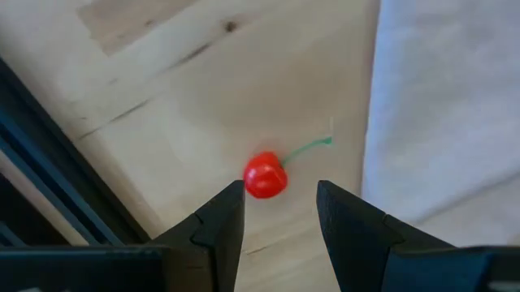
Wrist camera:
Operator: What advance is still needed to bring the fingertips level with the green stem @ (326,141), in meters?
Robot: 0.050 m
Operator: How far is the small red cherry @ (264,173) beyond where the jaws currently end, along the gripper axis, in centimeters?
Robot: 3.5 cm
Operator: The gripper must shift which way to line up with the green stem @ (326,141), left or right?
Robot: Right
